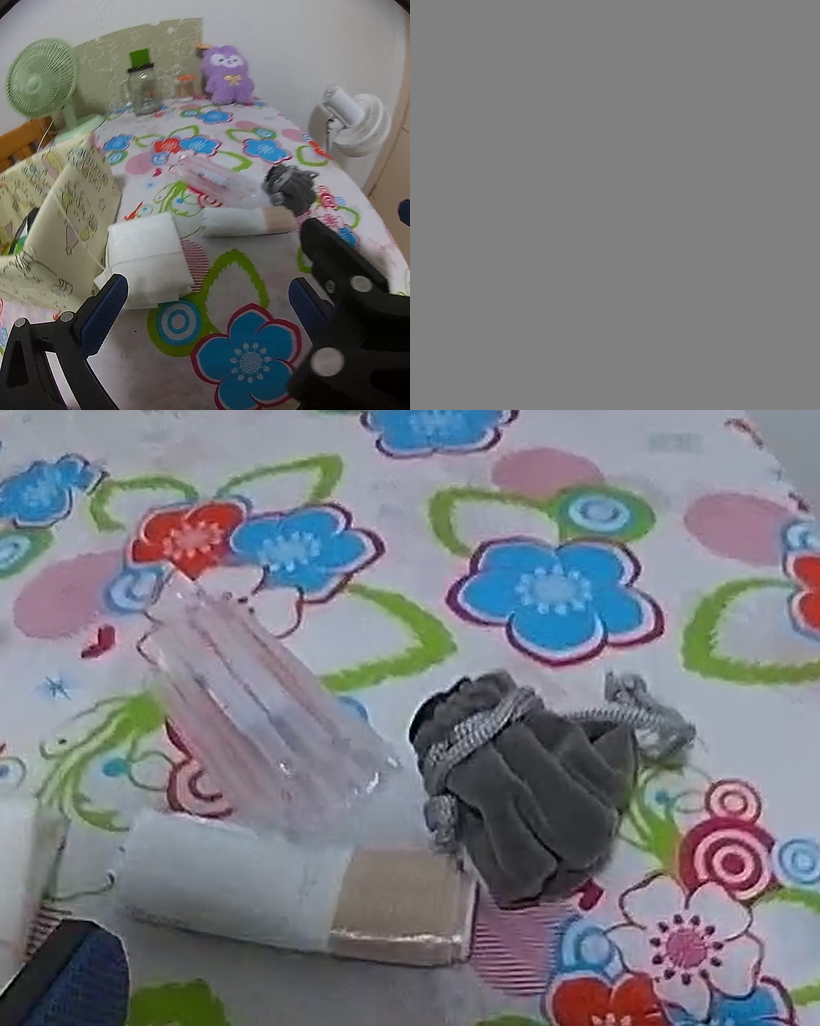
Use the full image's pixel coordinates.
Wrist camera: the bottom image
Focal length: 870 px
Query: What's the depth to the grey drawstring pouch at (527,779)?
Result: 21.8 cm.
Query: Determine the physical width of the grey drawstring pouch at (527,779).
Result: 5.5 cm.
